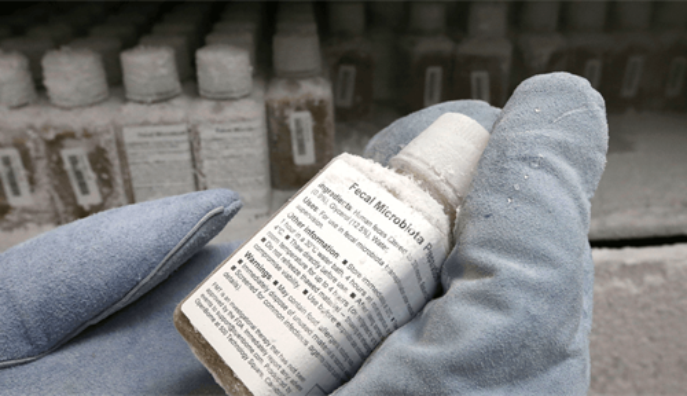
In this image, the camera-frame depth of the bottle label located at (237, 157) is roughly forty-five centimetres.
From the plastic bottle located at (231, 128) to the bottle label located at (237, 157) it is two centimetres.
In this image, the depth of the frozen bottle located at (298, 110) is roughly forty-five centimetres.
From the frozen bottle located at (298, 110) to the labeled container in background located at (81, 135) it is fifteen centimetres.
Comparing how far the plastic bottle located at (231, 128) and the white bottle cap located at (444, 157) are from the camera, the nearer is the white bottle cap.
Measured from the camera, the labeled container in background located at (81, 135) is forty-four centimetres away.
